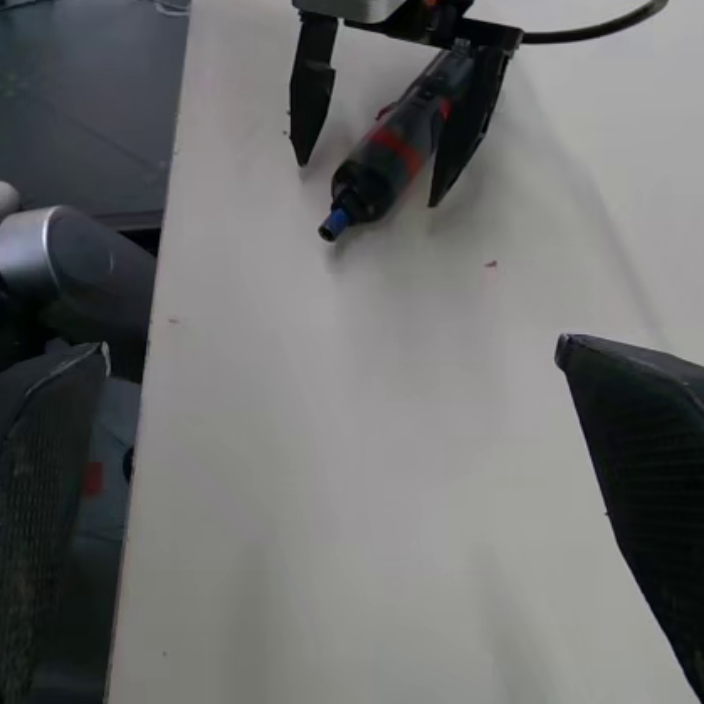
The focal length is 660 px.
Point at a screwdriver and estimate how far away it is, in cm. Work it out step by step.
Location: (383, 165)
Endpoints: (372, 128), (421, 167)
Apparent size = √((421 - 372)² + (167 - 128)²) = 63 px
Physical size ≈ 3.0 cm
Depth = focal length · physical size / apparent size = 660 · 3.0 / 63 = 31.4 cm
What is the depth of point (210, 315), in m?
0.297
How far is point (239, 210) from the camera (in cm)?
33.2
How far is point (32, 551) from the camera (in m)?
0.073
